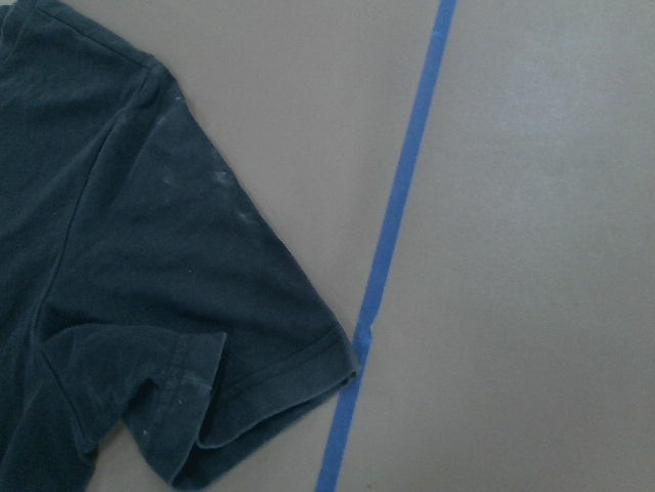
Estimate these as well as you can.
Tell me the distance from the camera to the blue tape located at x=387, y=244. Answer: Approx. 0.267 m
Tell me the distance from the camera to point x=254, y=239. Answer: Approx. 0.282 m
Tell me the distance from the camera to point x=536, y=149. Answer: Approx. 0.263 m
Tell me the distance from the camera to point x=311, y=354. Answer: Approx. 0.254 m
